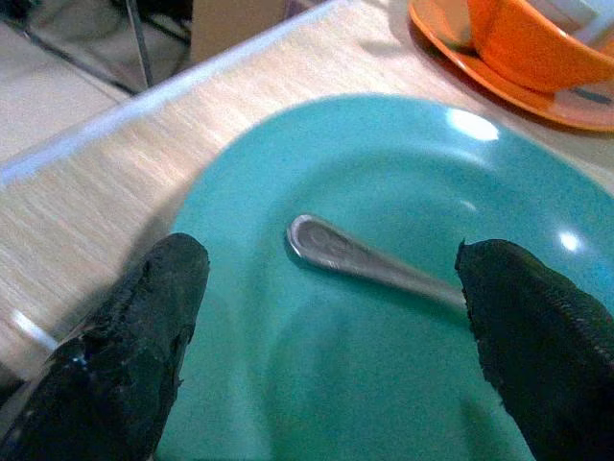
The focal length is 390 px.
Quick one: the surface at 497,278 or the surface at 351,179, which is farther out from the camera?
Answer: The surface at 351,179.
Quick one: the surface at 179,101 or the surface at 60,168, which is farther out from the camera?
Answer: The surface at 179,101.
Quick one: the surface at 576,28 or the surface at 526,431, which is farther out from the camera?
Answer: The surface at 576,28.
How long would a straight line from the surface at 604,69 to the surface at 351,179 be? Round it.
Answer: Around 21 cm.
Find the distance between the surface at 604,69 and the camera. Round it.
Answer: Around 25 cm.
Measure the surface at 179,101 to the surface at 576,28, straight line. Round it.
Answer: Around 28 cm.
